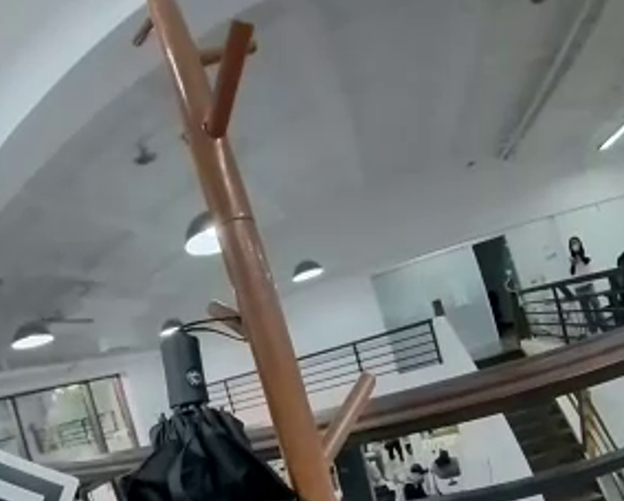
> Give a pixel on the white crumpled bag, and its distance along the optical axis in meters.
I don't see a white crumpled bag.
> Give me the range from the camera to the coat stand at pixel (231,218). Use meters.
~0.26 m
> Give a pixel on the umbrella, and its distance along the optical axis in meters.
(196,455), 0.19 m
